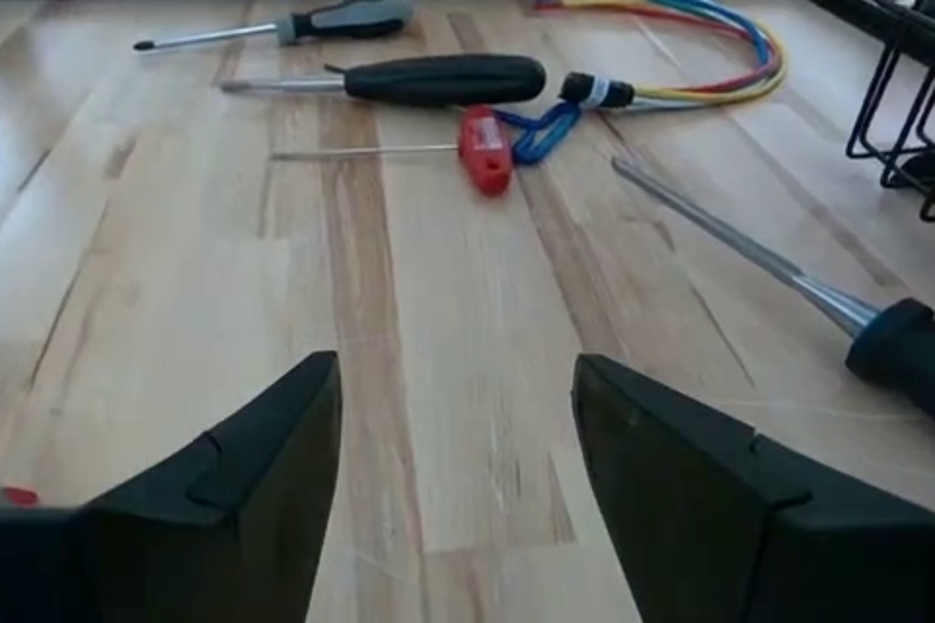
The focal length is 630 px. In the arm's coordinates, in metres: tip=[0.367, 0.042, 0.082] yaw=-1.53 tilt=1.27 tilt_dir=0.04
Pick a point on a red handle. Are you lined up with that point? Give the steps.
Red handle: pixel (484, 146)
Spot straight below the gripper: (444, 619)
Offset right in the image ≈ 0.030 m
Offset up in the image ≈ 0.222 m
Image right, in the arm's axes = (cos(yaw), sin(yaw)) = (cos(-1.53), sin(-1.53)) = (0.041, -0.999)
Image up, in the arm's axes = (-sin(yaw), cos(yaw)) = (0.999, 0.041)
Move = offset right · image right + offset up · image up = 0.030 · (0.041, -0.999) + 0.222 · (0.999, 0.041) = (0.223, -0.021) m
Goal = tip + move = (0.367, 0.042) + (0.223, -0.021) = (0.590, 0.021) m
Length of the move = √(0.223² + (-0.021)²) = 0.224 m
Lined up (within 0.02 m)? 0.224 ≥ 0.02, so no
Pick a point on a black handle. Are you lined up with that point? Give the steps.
Black handle: pixel (908, 357)
Spot straight below the gripper: (444, 619)
Offset right in the image ≈ 0.157 m
Offset up in the image ≈ 0.073 m
Image right, in the arm's axes = (cos(yaw), sin(yaw)) = (cos(-1.53), sin(-1.53)) = (0.041, -0.999)
Image up, in the arm's axes = (-sin(yaw), cos(yaw)) = (0.999, 0.041)
Move = offset right · image right + offset up · image up = 0.157 · (0.041, -0.999) + 0.073 · (0.999, 0.041) = (0.079, -0.154) m
Goal = tip + move = (0.367, 0.042) + (0.079, -0.154) = (0.446, -0.112) m
Length of the move = √(0.079² + (-0.154)²) = 0.173 m
Lined up (within 0.02 m)? 0.173 ≥ 0.02, so no
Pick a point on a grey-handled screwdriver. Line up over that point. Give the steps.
Grey-handled screwdriver: pixel (371, 16)
Spot straight below the gripper: (444, 619)
Offset right in the image ≈ -0.035 m
Offset up in the image ≈ 0.403 m
Image right, in the arm's axes = (cos(yaw), sin(yaw)) = (cos(-1.53), sin(-1.53)) = (0.041, -0.999)
Image up, in the arm's axes = (-sin(yaw), cos(yaw)) = (0.999, 0.041)
Move = offset right · image right + offset up · image up = -0.035 · (0.041, -0.999) + 0.403 · (0.999, 0.041) = (0.401, 0.051) m
Goal = tip + move = (0.367, 0.042) + (0.401, 0.051) = (0.768, 0.093) m
Length of the move = √(0.401² + 0.051²) = 0.404 m
Already lined up (within 0.02 m)? 0.404 ≥ 0.02, so no
